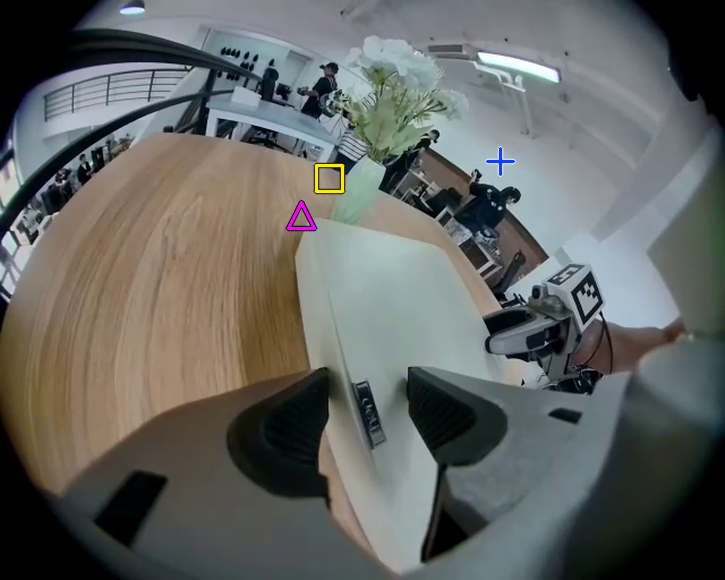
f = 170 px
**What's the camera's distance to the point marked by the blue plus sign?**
Approximately 223.9 centimetres

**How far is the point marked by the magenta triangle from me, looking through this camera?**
Approximately 26.4 centimetres

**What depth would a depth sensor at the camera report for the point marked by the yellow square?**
Approximately 42.2 centimetres

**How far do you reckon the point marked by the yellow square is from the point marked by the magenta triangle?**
Approximately 24.0 centimetres

